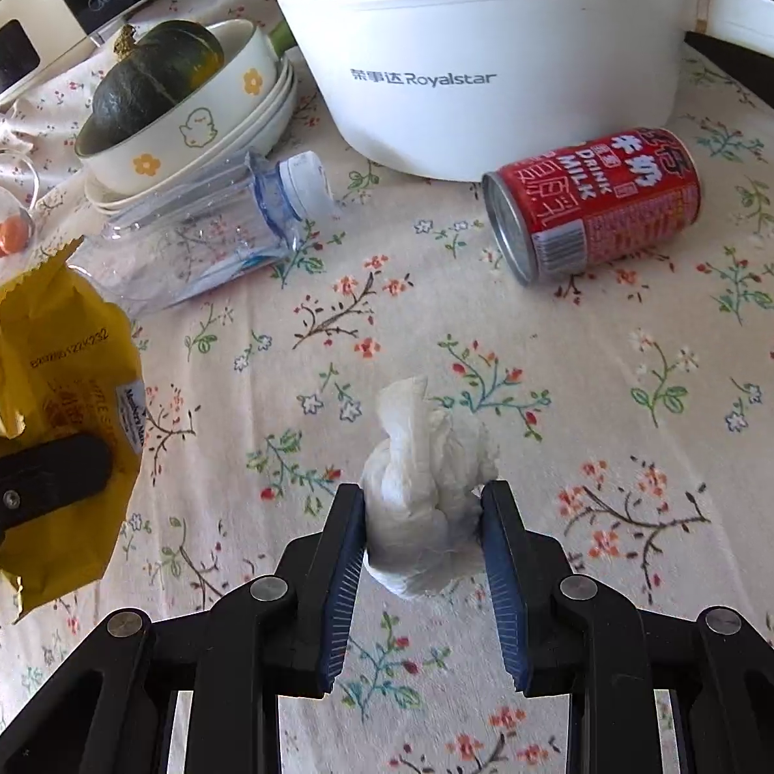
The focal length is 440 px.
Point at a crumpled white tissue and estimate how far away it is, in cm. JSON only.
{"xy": [423, 468], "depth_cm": 10.1}
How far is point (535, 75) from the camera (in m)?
0.15
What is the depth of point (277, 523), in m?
0.18
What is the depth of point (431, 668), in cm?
13.8
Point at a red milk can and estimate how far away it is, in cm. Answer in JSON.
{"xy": [598, 200], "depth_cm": 16.3}
